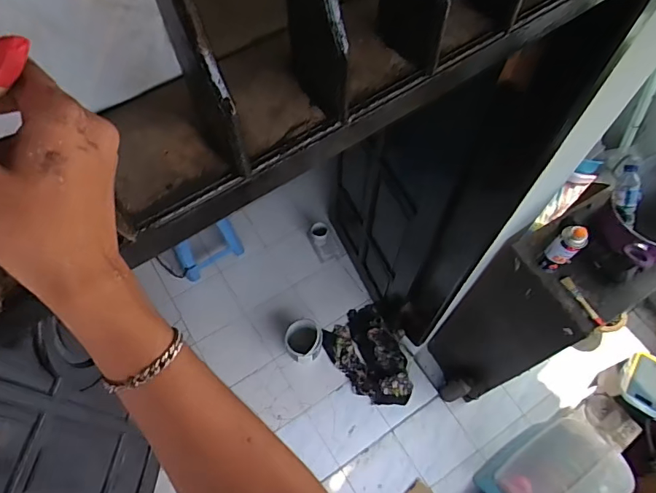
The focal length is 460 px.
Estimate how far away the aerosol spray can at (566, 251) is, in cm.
136.4
